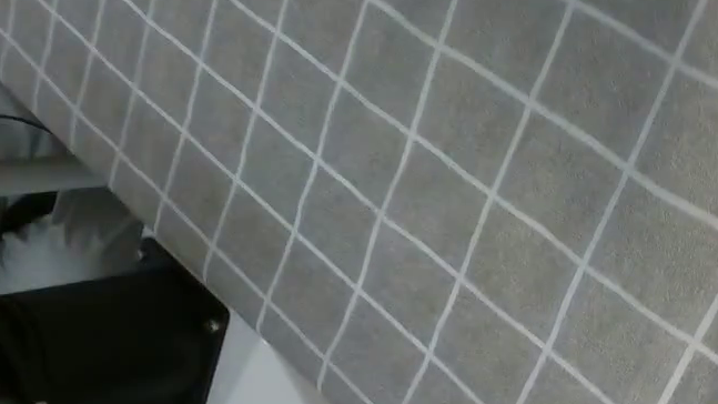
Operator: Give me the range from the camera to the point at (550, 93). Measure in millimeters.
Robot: Roughly 358mm.
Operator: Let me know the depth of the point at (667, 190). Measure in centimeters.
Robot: 32.4cm, roughly.
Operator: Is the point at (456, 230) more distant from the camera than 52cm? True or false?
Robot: False.
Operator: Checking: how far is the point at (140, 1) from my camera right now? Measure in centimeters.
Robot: The camera is 55.7cm from the point at (140, 1).
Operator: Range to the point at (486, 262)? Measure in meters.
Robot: The camera is 0.388m from the point at (486, 262).
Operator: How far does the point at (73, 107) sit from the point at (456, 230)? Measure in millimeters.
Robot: Around 313mm, point to point.
